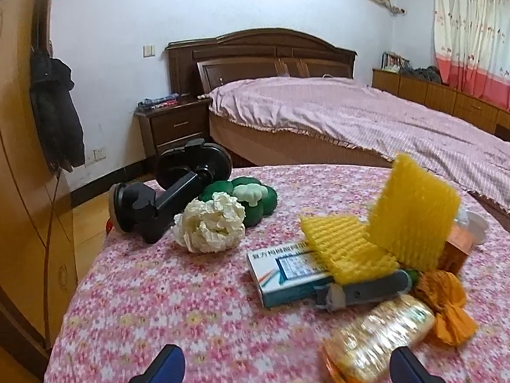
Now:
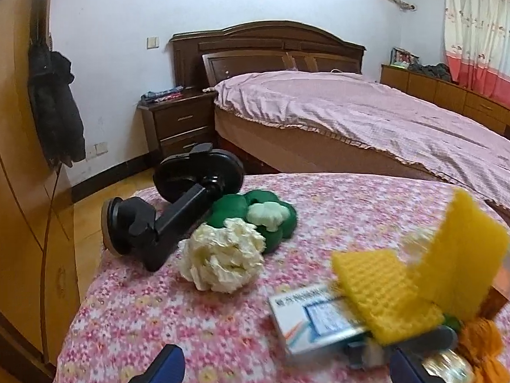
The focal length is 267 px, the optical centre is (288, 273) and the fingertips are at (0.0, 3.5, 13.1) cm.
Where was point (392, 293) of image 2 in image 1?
[350, 245]
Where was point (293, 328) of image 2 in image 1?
[266, 274]
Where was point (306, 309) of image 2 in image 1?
[278, 261]
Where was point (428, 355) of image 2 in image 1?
[387, 298]
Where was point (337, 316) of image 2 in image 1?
[303, 265]
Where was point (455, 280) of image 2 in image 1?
[407, 232]
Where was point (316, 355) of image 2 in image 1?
[286, 298]
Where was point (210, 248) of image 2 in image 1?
[200, 217]
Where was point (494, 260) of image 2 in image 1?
[446, 216]
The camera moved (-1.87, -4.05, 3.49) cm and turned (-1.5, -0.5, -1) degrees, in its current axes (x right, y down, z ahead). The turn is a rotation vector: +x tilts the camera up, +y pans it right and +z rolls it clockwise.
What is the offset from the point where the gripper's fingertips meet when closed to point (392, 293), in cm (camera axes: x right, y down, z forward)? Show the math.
In image 1: (350, 245)
Lens distortion: small
Without the rotation = (350, 245) rotated by (1.5, 0.5, 1) degrees = (353, 239)
Shift in y = 239 - 293 = -54 px
Pixels from centre = 239 - 273 = -34 px
Depth = (focal length * move down - pixels from centre * move ahead) / shift = (267 * (-4.05) - (-34) * 3.49) / (-54) = (-1081.35 - (-118.66)) / (-54) = -962.69 / (-54) = 17.8 cm
Right of the camera ~ 7.3 cm
Down from the camera ~ 1.4 cm
From the fingertips = (right, down, depth) - fingertips = (7.3, 1.4, 17.8) - (0.0, 3.5, 13.1) = (7.3, -2.1, 4.7) cm
Between the fingers? no
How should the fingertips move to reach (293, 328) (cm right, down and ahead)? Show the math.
In image 1: (266, 274)
Lens distortion: small
Without the rotation = (266, 274) rotated by (1.5, 0.5, 1) degrees = (268, 267)
Shift in y = 267 - 328 = -61 px
Pixels from centre = 267 - 273 = -6 px
Depth = (focal length * move down - pixels from centre * move ahead) / shift = (267 * (-4.05) - (-6) * 3.49) / (-61) = (-1081.35 - (-20.94)) / (-61) = -1060.41 / (-61) = 17.4 cm
Right of the camera = (x - centre x) * depth / focal length = (293 - 288) * 17.4 / 267 = 0.3 cm
Down from the camera = (y - centre y) * depth / focal length = (328 - 273) * 17.4 / 267 = 3.6 cm
From the fingertips = (right, down, depth) - fingertips = (0.3, 3.6, 17.4) - (0.0, 3.5, 13.1) = (0.3, 0.1, 4.3) cm
Between the fingers? no
